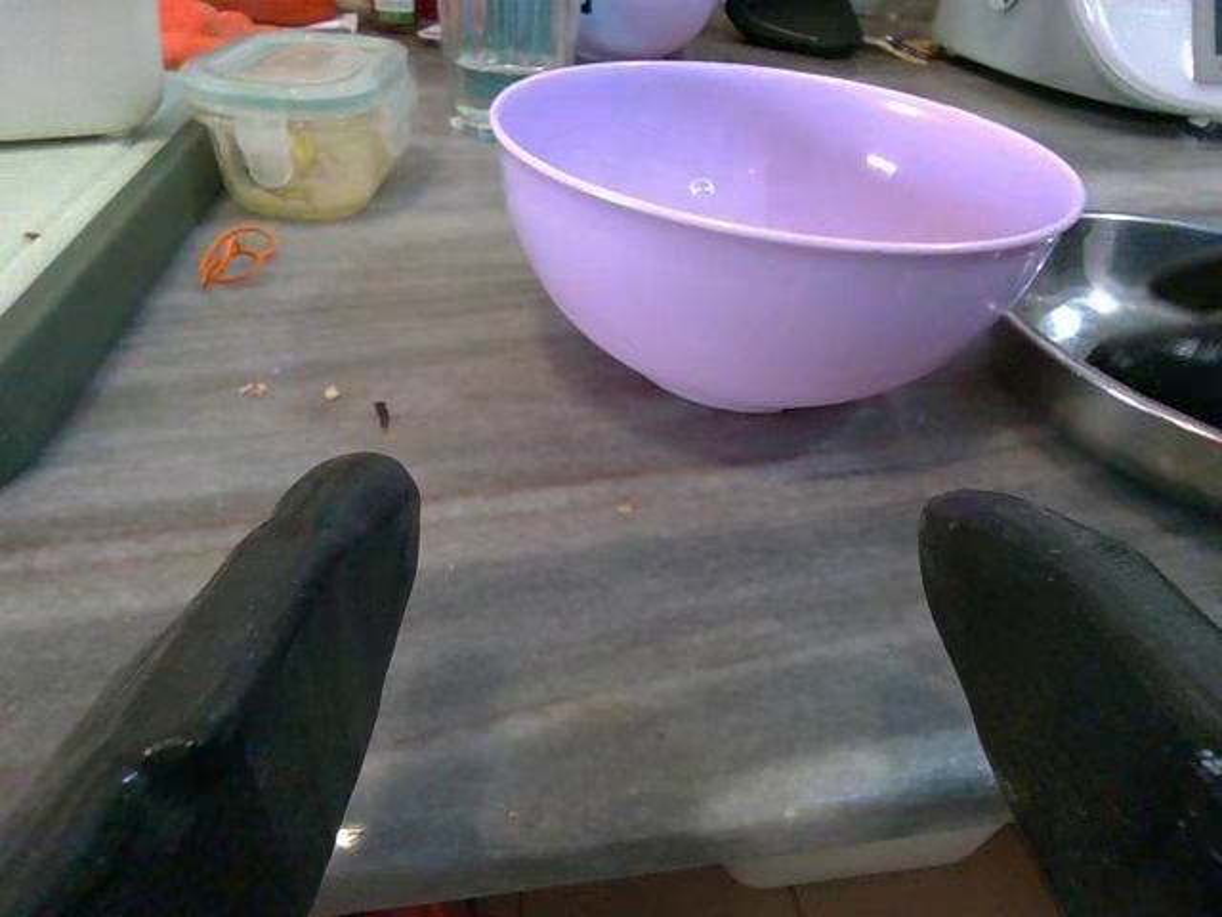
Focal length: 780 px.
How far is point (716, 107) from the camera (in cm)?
25.2
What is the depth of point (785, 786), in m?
0.126
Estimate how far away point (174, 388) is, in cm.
19.6
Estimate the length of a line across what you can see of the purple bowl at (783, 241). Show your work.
Physical span ≈ 11.6 cm
Endpoints: (512, 216), (1038, 266)
Apparent span = √((1038 - 512)² + (266 - 216)²) = 528 px
